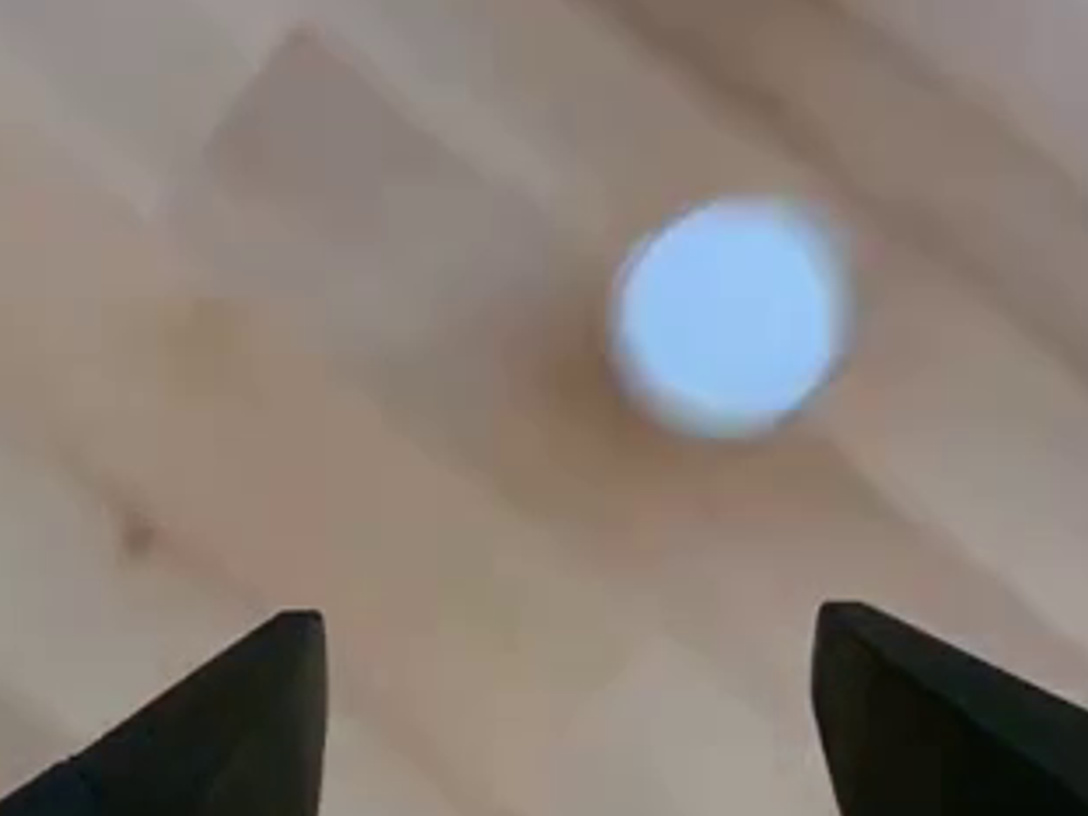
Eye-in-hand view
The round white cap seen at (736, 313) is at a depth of 13.6 centimeters.
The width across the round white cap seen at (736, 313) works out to 2.9 centimeters.
